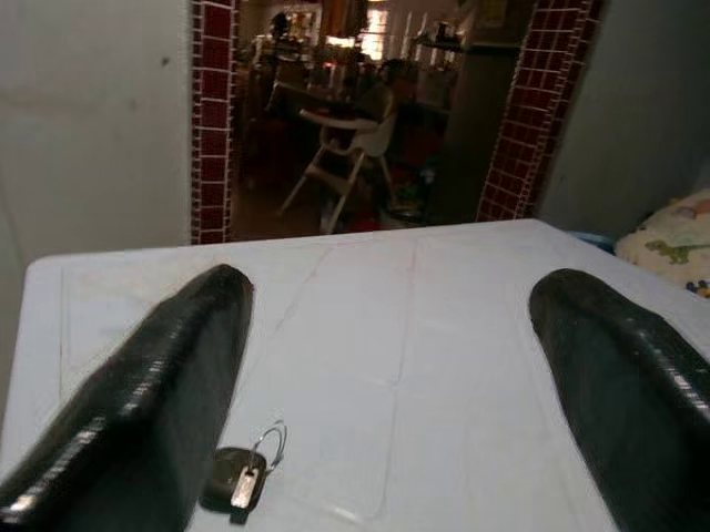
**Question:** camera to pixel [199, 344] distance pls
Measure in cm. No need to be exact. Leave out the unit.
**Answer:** 7

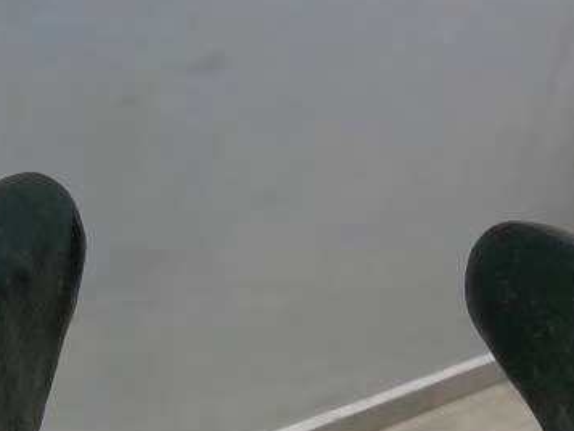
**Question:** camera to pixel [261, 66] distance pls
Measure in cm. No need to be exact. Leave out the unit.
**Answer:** 60

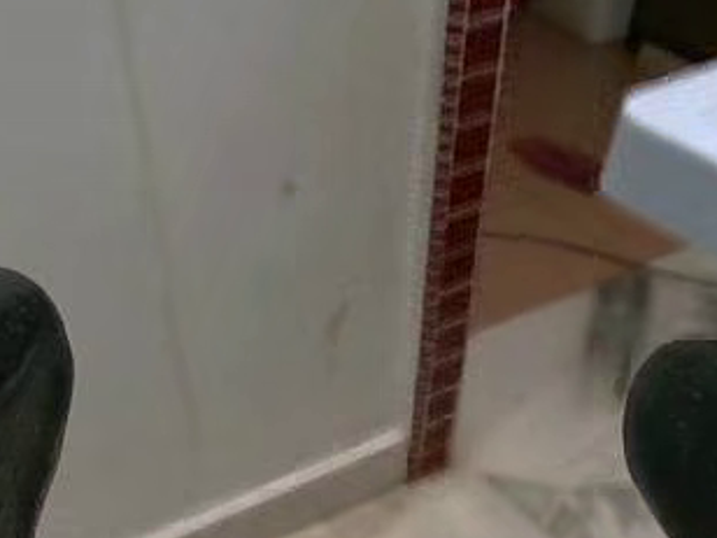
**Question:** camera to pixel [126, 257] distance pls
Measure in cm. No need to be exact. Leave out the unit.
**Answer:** 80

